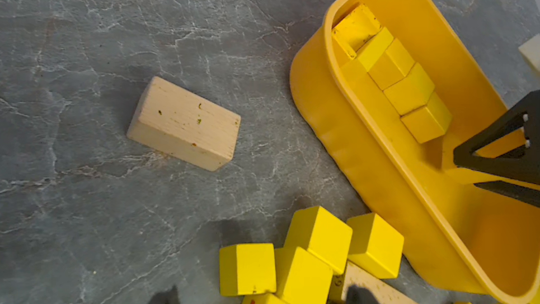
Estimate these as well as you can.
Query: Looking at the picture, what's the actual width of the plain tan wooden block? Use millimeters.
Result: 38
Query: Estimate the physical length of the plain tan wooden block from the picture. Use millimeters.
Result: 62
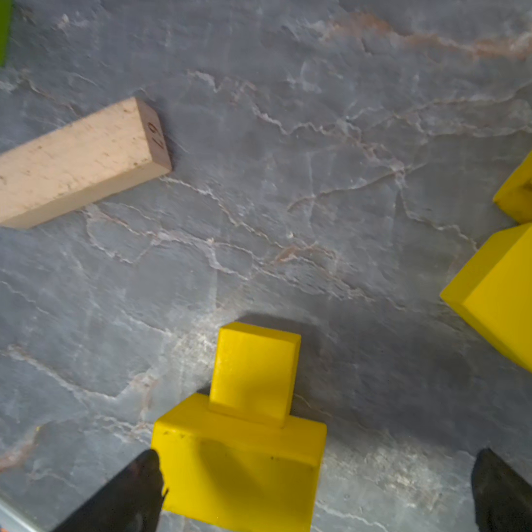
Query: Estimate the physical length of the wide yellow block from the picture. Use millimeters.
Result: 56
